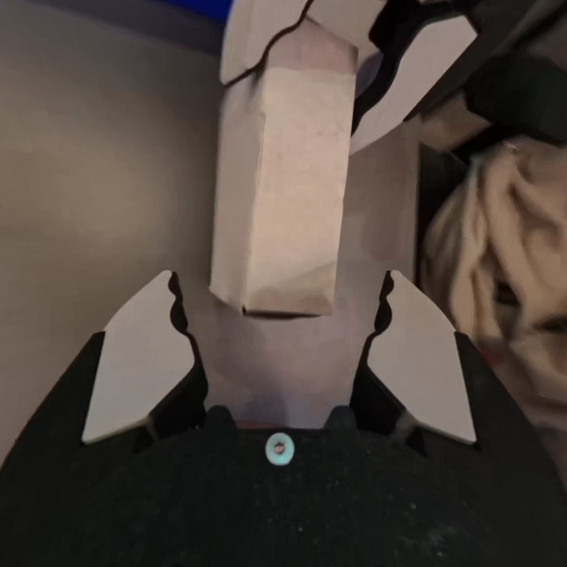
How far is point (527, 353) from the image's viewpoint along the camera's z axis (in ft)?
1.03

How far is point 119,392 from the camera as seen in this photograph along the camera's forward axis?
0.06 meters

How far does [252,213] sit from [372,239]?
0.672 feet

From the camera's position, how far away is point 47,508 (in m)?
0.04

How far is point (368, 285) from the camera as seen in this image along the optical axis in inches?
11.28

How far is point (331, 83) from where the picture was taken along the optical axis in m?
0.13

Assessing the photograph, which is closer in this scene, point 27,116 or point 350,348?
point 27,116

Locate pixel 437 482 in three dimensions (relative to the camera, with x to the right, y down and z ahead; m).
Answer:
(0.029, 0.037, 0.044)

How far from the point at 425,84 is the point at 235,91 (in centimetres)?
10.7

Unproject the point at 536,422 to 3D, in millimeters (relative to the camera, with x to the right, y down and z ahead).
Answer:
(328, 180, 309)

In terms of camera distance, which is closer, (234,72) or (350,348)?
(234,72)

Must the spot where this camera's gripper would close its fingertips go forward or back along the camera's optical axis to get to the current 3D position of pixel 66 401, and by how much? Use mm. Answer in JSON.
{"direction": "back", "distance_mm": 82}

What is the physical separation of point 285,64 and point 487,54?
9.8 centimetres

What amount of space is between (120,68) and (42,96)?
0.06m

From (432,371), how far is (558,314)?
413mm

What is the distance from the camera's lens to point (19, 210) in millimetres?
184

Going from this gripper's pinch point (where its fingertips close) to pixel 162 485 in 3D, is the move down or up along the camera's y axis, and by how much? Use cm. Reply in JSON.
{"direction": "down", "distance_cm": 4.7}

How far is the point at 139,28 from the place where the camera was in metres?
0.20

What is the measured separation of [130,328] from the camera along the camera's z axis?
3.27 inches

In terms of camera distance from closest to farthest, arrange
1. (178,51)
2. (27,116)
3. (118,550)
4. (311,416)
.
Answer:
(118,550) → (27,116) → (178,51) → (311,416)

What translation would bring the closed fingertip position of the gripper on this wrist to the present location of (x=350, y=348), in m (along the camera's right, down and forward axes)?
(0.081, 0.087, 0.142)

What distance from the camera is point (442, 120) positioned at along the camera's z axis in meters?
0.73

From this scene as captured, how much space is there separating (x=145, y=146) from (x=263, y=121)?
0.15 metres

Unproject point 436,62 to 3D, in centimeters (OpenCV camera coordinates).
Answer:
(7.4, -10.7, 11.5)

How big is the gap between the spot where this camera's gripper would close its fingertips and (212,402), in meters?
0.18

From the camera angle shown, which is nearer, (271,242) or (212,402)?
(271,242)

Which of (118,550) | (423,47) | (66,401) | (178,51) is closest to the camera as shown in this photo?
(118,550)
